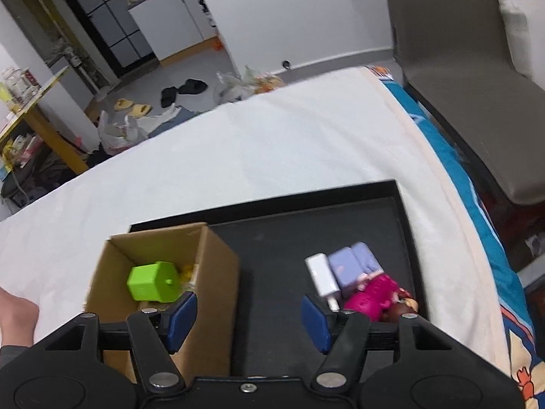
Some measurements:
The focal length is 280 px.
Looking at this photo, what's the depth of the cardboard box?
23.7 centimetres.

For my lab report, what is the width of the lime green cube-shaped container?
4.7 centimetres.

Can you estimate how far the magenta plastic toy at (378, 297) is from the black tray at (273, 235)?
16.6 centimetres.

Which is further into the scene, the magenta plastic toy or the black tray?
The black tray.

